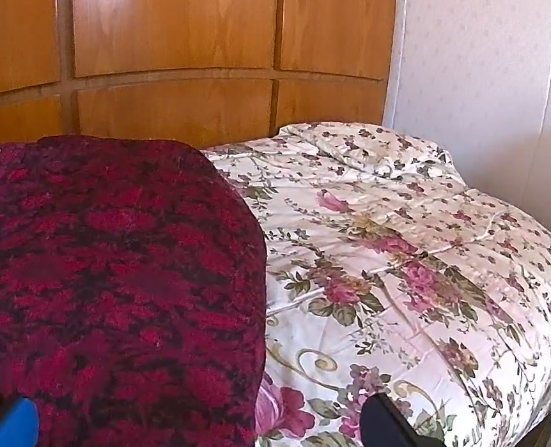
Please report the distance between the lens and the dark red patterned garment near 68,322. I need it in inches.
5.4
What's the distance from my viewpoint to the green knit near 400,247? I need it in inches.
Not in frame
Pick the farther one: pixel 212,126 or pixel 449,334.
pixel 212,126
